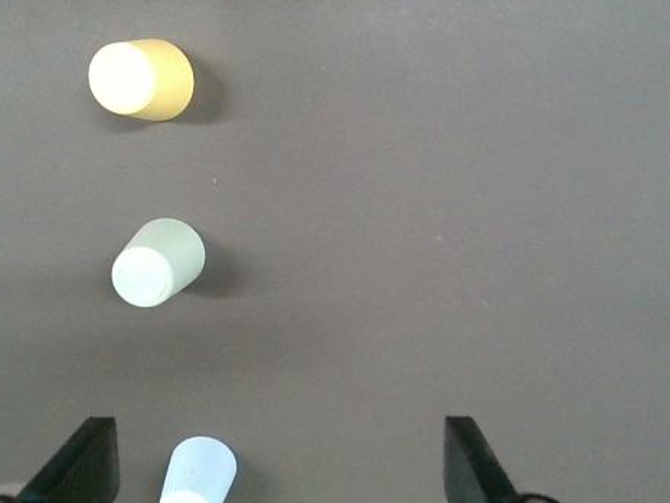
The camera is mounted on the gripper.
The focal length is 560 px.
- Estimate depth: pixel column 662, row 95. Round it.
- 54 centimetres
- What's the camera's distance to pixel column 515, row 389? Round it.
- 62 centimetres
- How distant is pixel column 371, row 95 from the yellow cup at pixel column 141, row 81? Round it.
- 21 centimetres
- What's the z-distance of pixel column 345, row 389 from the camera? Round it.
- 61 centimetres
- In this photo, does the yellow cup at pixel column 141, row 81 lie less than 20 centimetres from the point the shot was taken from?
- No
